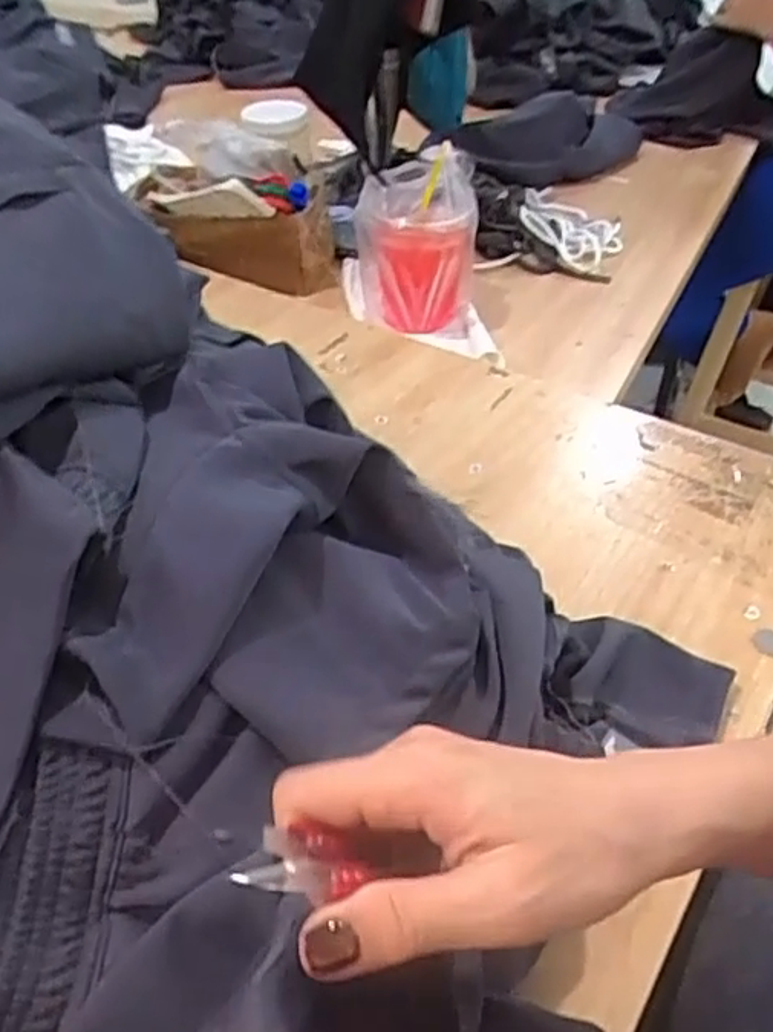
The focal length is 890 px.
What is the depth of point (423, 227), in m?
0.927
